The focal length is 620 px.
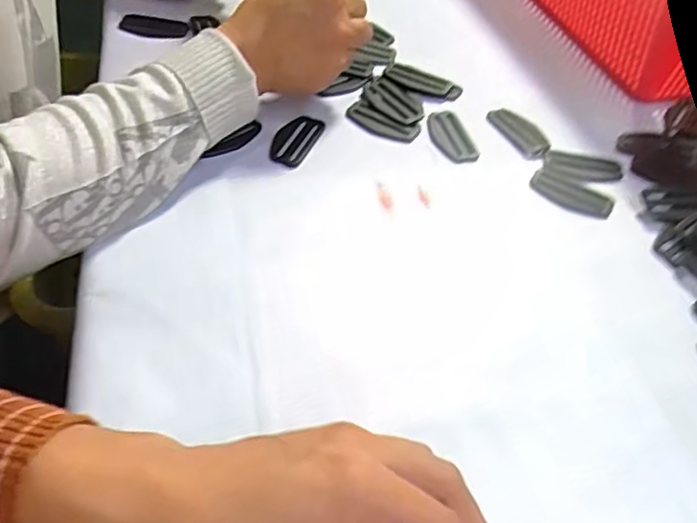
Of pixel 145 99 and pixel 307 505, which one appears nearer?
pixel 307 505

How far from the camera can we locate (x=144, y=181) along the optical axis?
38.5cm

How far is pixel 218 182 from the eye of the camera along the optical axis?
43.7cm

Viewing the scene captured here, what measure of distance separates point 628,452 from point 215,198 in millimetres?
295

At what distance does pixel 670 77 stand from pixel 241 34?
366 mm

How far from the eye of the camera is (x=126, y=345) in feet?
1.09

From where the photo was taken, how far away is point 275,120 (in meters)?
0.49

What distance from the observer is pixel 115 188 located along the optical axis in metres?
0.37

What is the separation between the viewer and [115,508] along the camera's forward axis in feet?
0.69

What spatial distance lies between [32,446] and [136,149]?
0.20 m

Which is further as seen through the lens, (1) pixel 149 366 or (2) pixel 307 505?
(1) pixel 149 366

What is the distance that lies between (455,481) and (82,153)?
26.7 cm

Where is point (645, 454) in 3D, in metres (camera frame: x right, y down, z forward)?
(0.155, 0.101, 0.322)

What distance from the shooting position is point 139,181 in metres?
0.38

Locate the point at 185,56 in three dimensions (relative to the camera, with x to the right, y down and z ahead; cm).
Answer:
(-11.3, -14.2, 42.7)

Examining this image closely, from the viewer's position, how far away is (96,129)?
363 mm

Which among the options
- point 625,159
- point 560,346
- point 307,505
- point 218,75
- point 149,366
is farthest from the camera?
point 625,159

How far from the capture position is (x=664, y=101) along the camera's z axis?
0.55 meters

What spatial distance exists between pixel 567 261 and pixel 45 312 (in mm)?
369

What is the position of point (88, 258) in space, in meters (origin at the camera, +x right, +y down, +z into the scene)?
(-0.158, -0.002, 0.374)

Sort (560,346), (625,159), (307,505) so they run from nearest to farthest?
1. (307,505)
2. (560,346)
3. (625,159)

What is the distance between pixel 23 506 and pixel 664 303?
368mm

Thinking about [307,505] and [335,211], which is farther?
[335,211]
